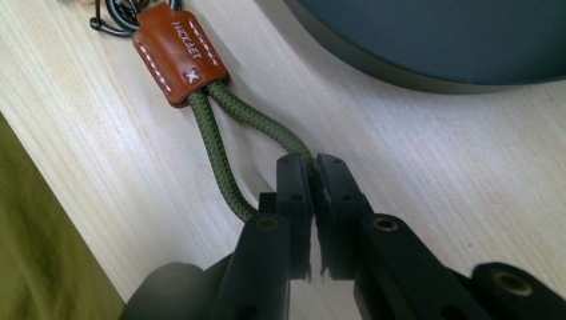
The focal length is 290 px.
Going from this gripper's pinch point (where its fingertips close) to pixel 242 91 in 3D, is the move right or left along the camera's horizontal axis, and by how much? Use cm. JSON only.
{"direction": "left", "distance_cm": 2.5}

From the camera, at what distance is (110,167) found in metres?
0.132

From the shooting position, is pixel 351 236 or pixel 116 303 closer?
pixel 351 236

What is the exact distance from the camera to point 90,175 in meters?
0.134

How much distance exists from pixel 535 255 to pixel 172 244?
0.145m

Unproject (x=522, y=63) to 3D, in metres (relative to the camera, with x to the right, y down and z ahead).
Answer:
(0.081, -0.033, 0.097)

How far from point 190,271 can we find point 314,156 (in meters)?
0.066

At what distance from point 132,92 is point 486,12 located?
0.139 meters

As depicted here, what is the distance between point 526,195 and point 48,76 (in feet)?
0.672

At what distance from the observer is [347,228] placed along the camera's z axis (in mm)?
75

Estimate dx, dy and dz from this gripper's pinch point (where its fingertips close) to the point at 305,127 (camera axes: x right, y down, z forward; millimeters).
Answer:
(0, -22, 4)

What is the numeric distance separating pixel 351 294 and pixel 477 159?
70 mm

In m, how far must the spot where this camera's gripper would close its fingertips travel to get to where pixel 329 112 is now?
0.029

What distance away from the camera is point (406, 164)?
0.111 m

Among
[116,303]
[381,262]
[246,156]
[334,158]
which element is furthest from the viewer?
[116,303]

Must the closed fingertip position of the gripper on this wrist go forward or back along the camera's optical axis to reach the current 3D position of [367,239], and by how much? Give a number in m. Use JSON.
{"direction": "back", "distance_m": 0.045}

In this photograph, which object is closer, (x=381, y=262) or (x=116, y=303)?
(x=381, y=262)

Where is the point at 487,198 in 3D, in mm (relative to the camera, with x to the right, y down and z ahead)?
(77, 14, 108)

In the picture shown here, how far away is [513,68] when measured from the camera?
0.321 ft

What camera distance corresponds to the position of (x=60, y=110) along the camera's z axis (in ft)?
0.435

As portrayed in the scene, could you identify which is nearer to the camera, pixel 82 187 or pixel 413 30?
pixel 413 30

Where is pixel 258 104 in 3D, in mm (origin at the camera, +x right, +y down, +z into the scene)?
(-10, -23, 119)

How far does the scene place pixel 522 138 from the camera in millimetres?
103

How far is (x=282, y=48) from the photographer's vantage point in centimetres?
11.4

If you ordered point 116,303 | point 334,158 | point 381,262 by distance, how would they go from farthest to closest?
point 116,303, point 334,158, point 381,262

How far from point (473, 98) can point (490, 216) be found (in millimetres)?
45

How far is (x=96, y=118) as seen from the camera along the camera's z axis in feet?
0.426
